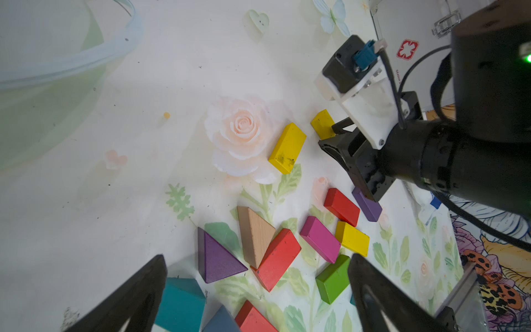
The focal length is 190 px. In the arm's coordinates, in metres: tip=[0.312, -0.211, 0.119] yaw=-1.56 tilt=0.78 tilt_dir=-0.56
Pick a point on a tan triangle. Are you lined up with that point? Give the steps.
Tan triangle: pixel (254, 234)
Spot straight below the gripper: (208, 229)
Gap right in the picture ≈ 0.040 m
Gap up in the picture ≈ -0.003 m
Picture right, in the arm's axes = (cos(yaw), sin(yaw)) = (cos(-1.56), sin(-1.56)) = (0.011, -1.000)
Picture up, in the arm's axes = (-sin(yaw), cos(yaw)) = (1.000, 0.011)
Move = gap right × picture right + gap up × picture up = 0.040 × (0.011, -1.000) + (-0.003) × (1.000, 0.011) = (-0.003, -0.040) m
Goal = tip + move = (0.312, -0.211) + (-0.003, -0.040) = (0.309, -0.251) m
Length of the move = √((-0.003)² + (-0.040)²) = 0.040 m
Lined up (within 0.02 m)? 0.040 ≥ 0.02, so no
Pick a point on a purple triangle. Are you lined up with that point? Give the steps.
Purple triangle: pixel (215, 258)
Spot straight below the gripper: (208, 229)
Gap right in the picture ≈ 0.001 m
Gap up in the picture ≈ -0.019 m
Picture right, in the arm's axes = (cos(yaw), sin(yaw)) = (cos(-1.56), sin(-1.56)) = (0.011, -1.000)
Picture up, in the arm's axes = (-sin(yaw), cos(yaw)) = (1.000, 0.011)
Move = gap right × picture right + gap up × picture up = 0.001 × (0.011, -1.000) + (-0.019) × (1.000, 0.011) = (-0.019, -0.001) m
Goal = tip + move = (0.312, -0.211) + (-0.019, -0.001) = (0.293, -0.212) m
Length of the move = √((-0.019)² + (-0.001)²) = 0.019 m
Lined up (within 0.02 m)? 0.019 < 0.02, so yes
